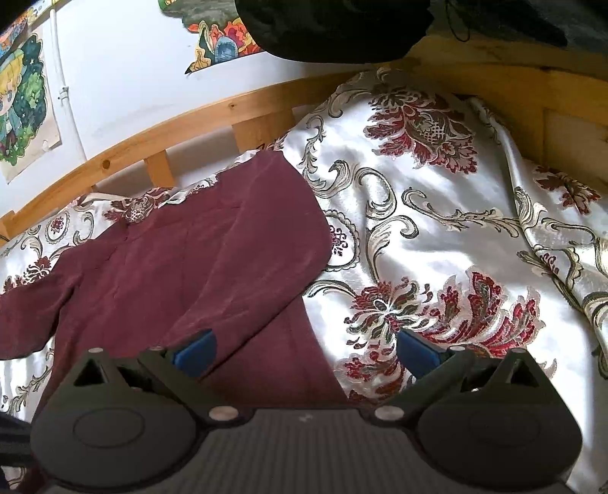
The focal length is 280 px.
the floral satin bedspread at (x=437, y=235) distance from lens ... 9 inches
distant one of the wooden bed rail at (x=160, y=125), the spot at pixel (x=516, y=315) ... the wooden bed rail at (x=160, y=125)
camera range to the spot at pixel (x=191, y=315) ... 10 inches
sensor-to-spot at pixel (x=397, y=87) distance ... 13 inches
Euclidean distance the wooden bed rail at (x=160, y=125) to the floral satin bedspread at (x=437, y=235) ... 20 inches
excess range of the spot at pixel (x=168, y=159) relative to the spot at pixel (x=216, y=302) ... 9 inches
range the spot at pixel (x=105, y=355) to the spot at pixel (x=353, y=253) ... 10 inches
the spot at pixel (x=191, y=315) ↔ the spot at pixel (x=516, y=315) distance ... 11 inches
